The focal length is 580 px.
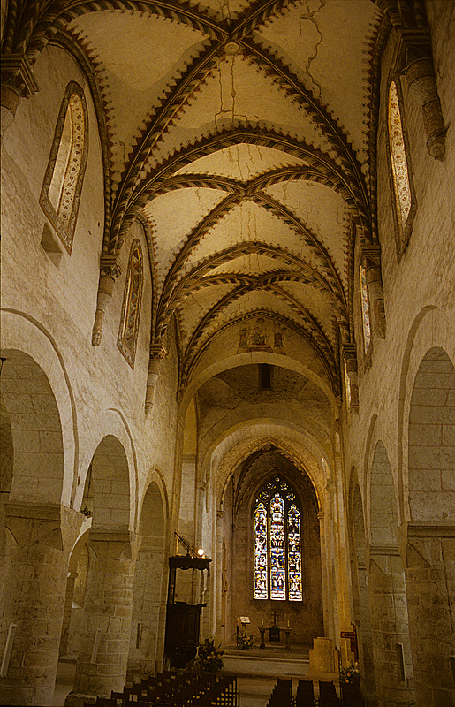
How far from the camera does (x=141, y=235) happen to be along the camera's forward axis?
1261 centimetres

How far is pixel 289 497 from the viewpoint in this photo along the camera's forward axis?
109 ft

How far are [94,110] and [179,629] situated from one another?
12324 mm

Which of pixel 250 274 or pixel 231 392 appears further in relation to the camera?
pixel 231 392

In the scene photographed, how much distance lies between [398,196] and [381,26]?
7.72 ft

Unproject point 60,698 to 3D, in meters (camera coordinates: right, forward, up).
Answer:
(-3.24, 11.24, -6.69)

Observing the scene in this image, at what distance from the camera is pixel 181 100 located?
384 inches

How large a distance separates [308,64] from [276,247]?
539 cm

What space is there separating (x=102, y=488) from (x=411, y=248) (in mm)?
7803

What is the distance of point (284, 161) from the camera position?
37.3 feet

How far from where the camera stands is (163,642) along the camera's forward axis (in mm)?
13703

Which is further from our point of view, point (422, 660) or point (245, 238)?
point (245, 238)

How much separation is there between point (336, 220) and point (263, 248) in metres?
2.44

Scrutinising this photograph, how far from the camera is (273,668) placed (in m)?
20.5

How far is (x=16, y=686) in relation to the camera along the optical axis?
24.2 feet

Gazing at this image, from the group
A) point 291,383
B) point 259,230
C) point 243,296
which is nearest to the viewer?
point 259,230

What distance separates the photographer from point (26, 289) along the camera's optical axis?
22.7 ft

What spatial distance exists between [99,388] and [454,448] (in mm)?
5593

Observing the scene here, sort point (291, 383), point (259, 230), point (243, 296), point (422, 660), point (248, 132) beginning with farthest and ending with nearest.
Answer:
point (291, 383) > point (243, 296) > point (259, 230) > point (248, 132) > point (422, 660)

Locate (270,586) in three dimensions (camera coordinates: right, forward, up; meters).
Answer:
(2.35, 31.50, -12.65)

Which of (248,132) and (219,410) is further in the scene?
(219,410)

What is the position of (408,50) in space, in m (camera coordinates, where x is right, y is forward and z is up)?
(2.00, 6.39, 3.34)

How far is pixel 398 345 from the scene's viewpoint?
7.85 meters
